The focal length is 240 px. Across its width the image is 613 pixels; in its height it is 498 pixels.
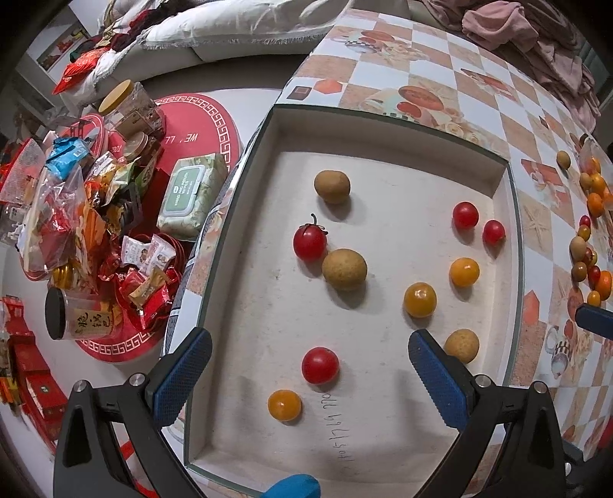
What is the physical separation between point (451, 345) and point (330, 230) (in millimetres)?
117

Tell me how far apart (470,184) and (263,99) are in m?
1.054

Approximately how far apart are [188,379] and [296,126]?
193mm

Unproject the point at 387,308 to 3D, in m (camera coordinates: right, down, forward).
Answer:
(0.053, 0.031, 0.152)

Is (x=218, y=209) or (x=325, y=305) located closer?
(x=325, y=305)

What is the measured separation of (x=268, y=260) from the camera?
16.6 cm

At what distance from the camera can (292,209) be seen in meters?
0.173

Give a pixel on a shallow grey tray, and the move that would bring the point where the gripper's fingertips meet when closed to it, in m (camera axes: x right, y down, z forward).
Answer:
[512, 245], offset (0.157, -0.047, 0.002)

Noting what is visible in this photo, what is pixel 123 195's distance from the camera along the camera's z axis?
1.109 feet

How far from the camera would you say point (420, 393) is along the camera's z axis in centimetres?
13.6

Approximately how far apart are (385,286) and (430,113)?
0.191m

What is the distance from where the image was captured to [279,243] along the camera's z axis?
16.8 cm

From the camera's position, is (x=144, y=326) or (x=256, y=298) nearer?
(x=256, y=298)

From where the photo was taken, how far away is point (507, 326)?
122 mm

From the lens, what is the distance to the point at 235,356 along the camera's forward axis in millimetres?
153

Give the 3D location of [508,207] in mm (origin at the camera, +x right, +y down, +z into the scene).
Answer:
(164, -45, 139)

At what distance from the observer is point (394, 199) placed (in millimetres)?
169

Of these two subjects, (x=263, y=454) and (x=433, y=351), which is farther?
(x=263, y=454)
